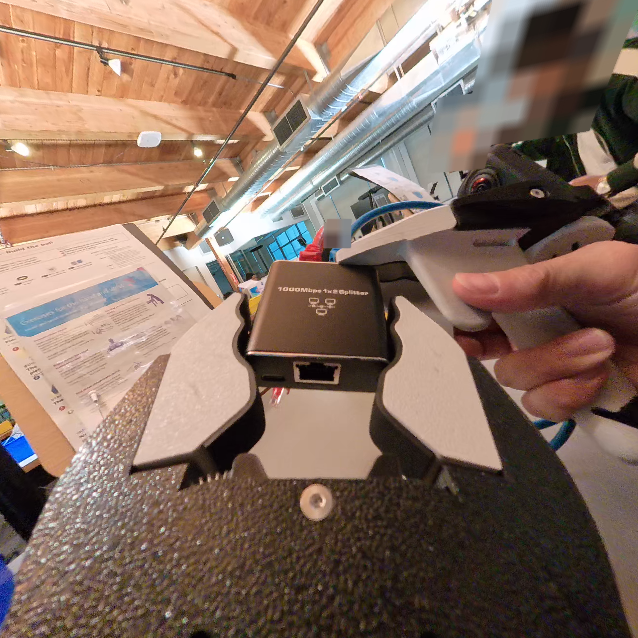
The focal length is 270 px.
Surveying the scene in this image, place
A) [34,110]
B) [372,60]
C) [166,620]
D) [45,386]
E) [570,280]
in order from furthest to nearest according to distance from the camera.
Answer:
[372,60] → [34,110] → [45,386] → [570,280] → [166,620]

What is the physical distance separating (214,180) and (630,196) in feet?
18.469

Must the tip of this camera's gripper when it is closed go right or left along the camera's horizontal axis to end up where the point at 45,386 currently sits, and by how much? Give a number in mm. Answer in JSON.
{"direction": "left", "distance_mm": 394}

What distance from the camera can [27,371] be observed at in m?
0.389

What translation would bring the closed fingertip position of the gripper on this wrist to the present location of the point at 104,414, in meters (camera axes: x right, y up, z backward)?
(-0.312, -0.150, -0.248)

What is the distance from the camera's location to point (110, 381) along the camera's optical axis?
418mm

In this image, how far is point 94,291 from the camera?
0.488 meters

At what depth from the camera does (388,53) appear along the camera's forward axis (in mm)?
2962

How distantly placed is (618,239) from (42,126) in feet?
12.989

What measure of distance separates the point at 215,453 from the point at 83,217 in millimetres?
6198

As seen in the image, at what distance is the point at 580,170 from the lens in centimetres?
89.6

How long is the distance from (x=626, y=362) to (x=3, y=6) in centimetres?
367.2

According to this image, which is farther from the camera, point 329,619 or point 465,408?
point 465,408

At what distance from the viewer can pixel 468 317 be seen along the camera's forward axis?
11.0 cm

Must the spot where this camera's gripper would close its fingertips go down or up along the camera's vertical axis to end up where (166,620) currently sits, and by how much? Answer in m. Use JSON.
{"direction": "down", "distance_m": 0.052}

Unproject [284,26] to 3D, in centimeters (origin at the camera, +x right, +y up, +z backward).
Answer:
(-39.1, 335.4, -307.2)

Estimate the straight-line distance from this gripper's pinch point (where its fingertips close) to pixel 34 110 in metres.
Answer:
3.961

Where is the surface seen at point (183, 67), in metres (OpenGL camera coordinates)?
(-1.479, 2.742, -2.923)

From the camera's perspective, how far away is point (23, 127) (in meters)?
2.376

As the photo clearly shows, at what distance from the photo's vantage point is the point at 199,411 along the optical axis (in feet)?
0.228

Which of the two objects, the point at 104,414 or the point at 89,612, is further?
the point at 104,414

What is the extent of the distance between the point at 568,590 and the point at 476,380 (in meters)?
0.045

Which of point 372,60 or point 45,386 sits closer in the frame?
point 45,386

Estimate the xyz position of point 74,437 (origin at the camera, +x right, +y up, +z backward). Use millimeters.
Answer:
(-334, -162, -366)

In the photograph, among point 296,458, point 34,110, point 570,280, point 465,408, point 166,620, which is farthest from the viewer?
point 34,110

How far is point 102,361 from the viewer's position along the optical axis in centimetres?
42.9

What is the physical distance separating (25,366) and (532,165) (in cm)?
63.3
